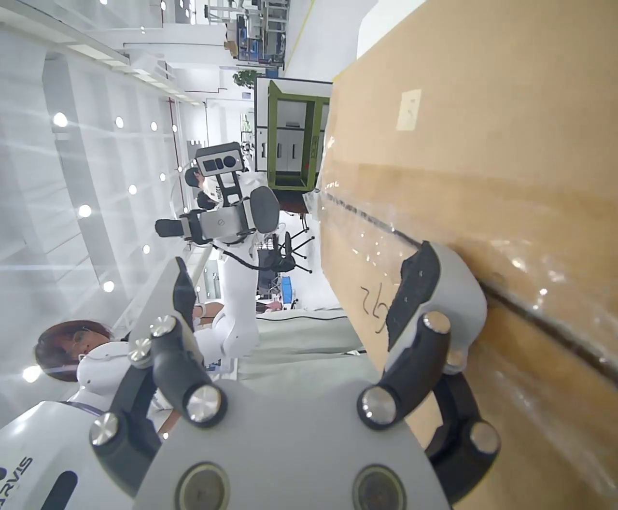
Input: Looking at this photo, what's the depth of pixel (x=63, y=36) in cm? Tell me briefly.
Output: About 280 cm from the camera.
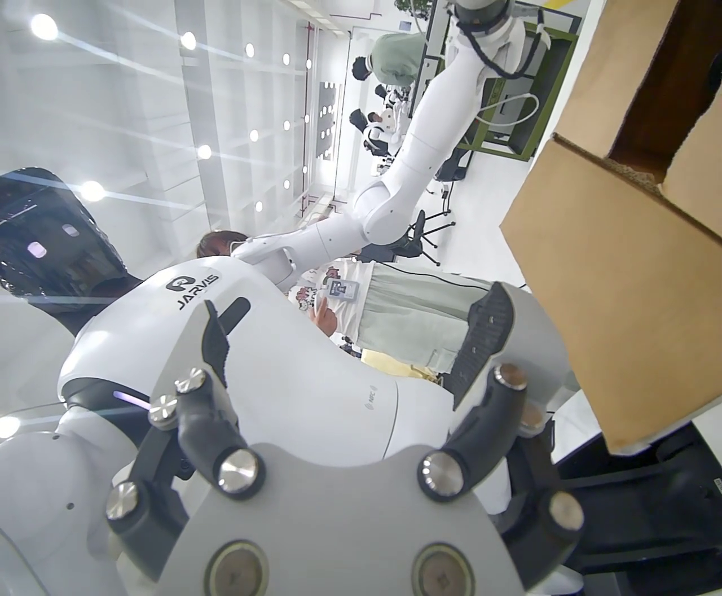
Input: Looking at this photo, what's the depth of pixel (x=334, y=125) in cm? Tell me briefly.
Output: About 587 cm from the camera.
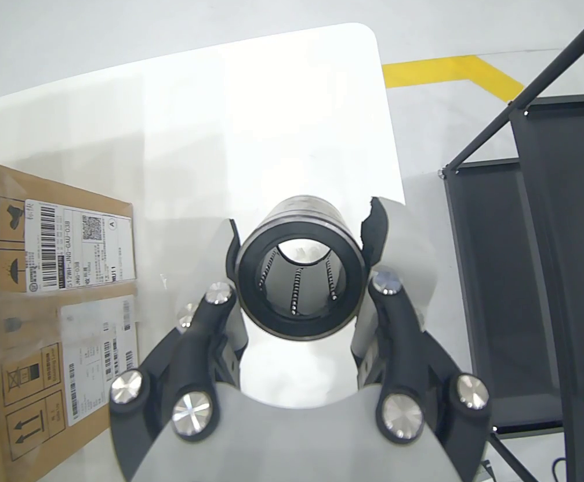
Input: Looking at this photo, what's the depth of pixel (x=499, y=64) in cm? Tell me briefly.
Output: About 85 cm from the camera.
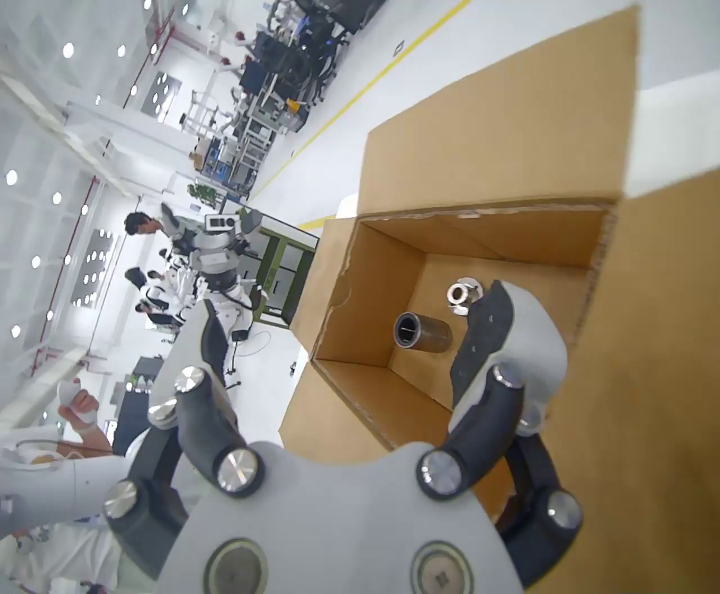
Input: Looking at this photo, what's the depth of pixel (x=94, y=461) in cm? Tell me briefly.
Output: About 42 cm from the camera.
